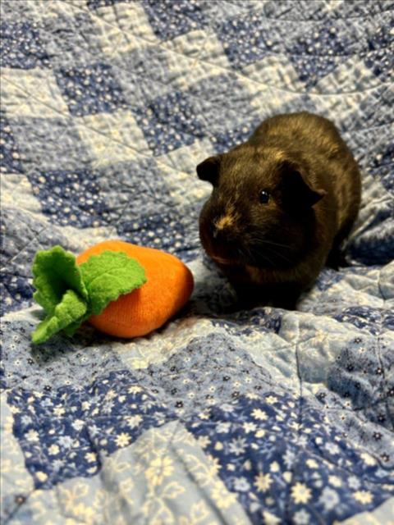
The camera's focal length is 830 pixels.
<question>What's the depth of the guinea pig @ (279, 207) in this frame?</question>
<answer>22.3 inches</answer>
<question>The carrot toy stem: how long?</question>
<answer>2.7 inches</answer>
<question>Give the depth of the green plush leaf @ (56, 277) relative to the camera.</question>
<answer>21.0 inches</answer>
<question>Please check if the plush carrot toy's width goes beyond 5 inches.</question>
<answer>no</answer>
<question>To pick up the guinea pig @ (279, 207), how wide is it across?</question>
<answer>4.5 inches</answer>
